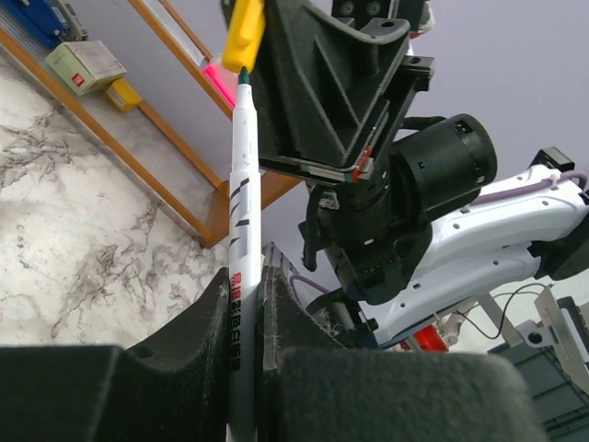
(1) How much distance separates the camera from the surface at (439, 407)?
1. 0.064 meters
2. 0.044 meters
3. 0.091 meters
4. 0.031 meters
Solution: 4.
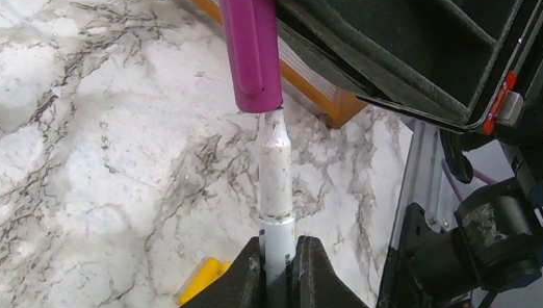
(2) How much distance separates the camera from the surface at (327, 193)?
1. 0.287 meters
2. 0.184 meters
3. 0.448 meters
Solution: 3.
